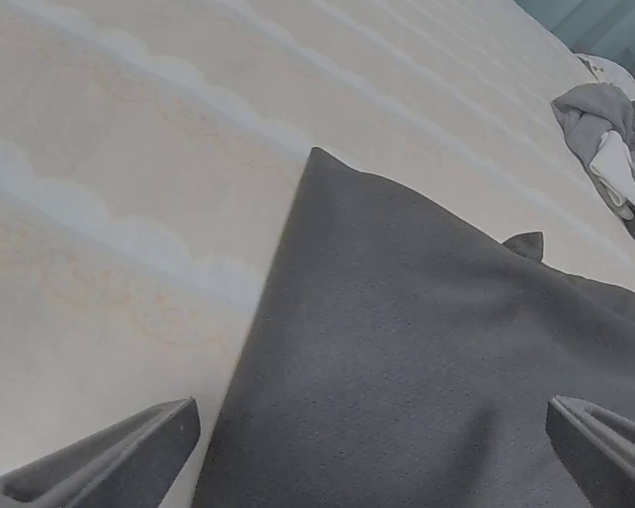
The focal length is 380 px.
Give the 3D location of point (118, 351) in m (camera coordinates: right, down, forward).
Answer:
(-0.055, 0.027, 0.099)

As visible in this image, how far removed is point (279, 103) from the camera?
173 millimetres

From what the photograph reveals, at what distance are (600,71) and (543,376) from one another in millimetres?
1292

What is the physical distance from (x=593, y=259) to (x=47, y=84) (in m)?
0.37

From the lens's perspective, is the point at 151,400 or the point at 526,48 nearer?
the point at 151,400

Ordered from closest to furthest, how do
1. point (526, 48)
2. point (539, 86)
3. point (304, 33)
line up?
1. point (304, 33)
2. point (539, 86)
3. point (526, 48)

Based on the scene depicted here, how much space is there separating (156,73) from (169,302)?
0.326ft

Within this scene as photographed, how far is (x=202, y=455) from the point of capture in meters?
0.10

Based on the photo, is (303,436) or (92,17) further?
(92,17)

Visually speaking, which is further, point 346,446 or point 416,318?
point 416,318

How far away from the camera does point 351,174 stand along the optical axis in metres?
0.16

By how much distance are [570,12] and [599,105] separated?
127.0cm

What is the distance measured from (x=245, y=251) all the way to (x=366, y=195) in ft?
0.18

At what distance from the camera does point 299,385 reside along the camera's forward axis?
0.11 meters

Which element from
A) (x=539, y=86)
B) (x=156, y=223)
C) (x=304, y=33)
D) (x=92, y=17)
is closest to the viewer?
(x=156, y=223)

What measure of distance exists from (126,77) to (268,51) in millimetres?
81

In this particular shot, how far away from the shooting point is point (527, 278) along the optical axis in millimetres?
165

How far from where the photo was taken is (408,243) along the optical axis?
0.487 feet

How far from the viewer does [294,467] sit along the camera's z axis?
9.7 centimetres

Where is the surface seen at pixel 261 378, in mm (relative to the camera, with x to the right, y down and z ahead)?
(-17, 36, 108)

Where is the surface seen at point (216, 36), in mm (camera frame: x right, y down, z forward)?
(-54, -109, 174)

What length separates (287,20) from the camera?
0.692ft

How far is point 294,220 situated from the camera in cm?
14.4
